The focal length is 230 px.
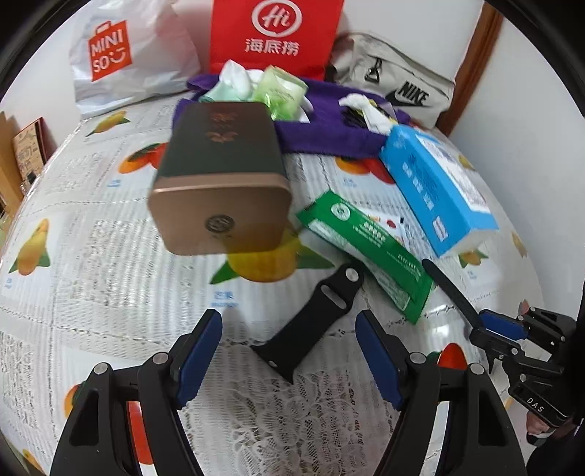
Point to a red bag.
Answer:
(274, 37)

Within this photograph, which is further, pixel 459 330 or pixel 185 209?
pixel 459 330

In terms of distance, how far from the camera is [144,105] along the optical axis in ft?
0.847

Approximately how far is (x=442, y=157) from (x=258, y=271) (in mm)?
237

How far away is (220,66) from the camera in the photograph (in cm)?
29.6

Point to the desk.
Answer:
[91, 264]

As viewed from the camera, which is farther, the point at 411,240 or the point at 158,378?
the point at 411,240

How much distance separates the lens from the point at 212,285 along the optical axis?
0.458 ft

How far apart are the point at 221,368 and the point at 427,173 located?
244 mm

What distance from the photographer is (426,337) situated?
0.147 m

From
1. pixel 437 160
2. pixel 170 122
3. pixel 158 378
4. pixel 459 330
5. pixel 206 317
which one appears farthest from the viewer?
pixel 170 122

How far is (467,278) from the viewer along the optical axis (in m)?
0.187

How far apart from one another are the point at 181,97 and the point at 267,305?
37.1 cm

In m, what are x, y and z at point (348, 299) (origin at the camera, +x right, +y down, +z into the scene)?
(0.040, 0.030, 0.146)

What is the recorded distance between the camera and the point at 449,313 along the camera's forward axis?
0.161 metres

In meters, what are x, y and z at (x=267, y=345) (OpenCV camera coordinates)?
(-0.013, 0.054, 0.124)

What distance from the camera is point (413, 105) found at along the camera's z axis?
37.4 centimetres

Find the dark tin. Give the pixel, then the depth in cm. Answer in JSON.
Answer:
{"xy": [219, 183], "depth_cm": 10.5}

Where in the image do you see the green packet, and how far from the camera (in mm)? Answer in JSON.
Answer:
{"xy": [366, 238], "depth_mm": 176}

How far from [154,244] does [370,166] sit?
0.246 metres

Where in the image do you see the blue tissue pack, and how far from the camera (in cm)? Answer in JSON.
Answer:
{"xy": [435, 190], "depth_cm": 18.1}

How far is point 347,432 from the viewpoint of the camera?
0.104 metres

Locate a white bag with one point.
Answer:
(128,59)
